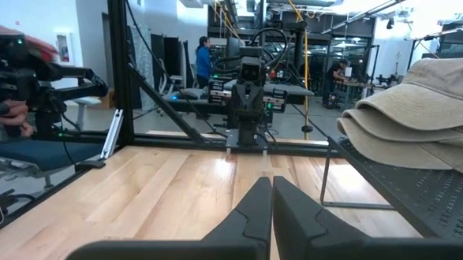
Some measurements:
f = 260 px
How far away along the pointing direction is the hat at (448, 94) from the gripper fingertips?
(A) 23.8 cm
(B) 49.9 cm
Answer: A
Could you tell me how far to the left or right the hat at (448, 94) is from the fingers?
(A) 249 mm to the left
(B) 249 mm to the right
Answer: B
